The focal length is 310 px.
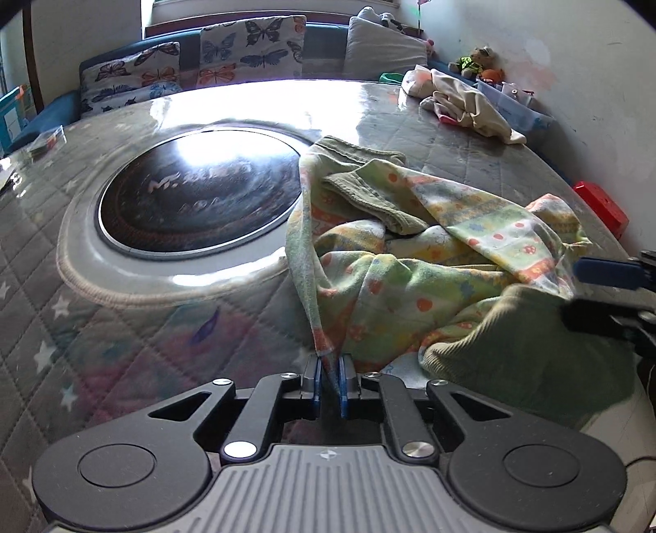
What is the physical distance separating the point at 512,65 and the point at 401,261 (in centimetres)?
200.3

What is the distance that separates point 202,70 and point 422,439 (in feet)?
6.14

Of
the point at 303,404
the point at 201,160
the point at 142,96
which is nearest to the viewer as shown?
the point at 303,404

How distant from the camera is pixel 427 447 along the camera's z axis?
0.194 ft

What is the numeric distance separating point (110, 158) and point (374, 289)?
0.38m

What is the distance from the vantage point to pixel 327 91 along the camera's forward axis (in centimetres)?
47.8

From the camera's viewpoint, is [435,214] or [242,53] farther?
[242,53]

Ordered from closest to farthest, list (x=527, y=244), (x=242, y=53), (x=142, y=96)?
(x=527, y=244) < (x=142, y=96) < (x=242, y=53)

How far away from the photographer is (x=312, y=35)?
1368 mm

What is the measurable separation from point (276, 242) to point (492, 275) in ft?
0.52

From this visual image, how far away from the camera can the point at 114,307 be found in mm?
178

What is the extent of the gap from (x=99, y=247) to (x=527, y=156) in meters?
0.66

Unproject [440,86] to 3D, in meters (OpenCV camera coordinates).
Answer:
(0.211, -0.387, 0.465)

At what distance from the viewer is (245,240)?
23.4 centimetres

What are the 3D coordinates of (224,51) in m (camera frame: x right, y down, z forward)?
(-0.580, -1.300, 1.230)

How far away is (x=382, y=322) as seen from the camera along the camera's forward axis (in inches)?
6.47

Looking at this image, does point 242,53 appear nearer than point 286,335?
No

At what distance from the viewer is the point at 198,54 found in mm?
1214

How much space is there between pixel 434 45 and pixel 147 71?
6.603 feet

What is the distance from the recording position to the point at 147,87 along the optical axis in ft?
3.70

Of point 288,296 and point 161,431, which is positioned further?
point 288,296

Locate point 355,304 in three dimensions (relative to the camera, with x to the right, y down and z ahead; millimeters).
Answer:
(13, 9, 164)

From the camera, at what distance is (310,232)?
0.19 meters
